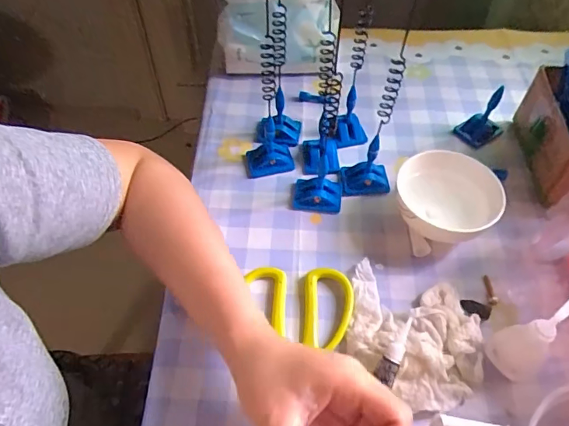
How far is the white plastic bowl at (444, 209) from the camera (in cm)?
39.0
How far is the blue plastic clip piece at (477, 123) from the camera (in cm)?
46.8
